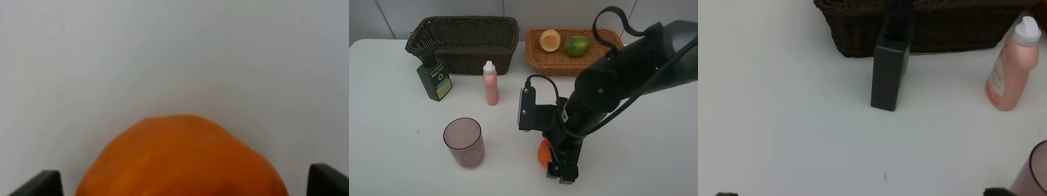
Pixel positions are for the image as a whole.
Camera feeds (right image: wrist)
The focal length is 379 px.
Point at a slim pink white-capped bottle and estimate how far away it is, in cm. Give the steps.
Position in the image: (1009, 77)
Edges: (999, 55), (1030, 70)
Span in the image = sqrt((1030 - 999)**2 + (70 - 55)**2) = 34 px
Actual span ~ 4.2 cm
Depth = focal length * actual span / span in the image = 379 * 4.2 / 34 = 46.8 cm
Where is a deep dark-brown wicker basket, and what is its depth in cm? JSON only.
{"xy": [947, 27], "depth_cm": 51.1}
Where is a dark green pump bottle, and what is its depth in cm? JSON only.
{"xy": [890, 77], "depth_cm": 43.6}
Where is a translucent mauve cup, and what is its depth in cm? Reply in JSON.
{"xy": [1038, 171], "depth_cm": 34.4}
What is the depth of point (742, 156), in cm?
43.9
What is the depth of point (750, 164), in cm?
43.2
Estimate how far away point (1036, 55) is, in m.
0.420
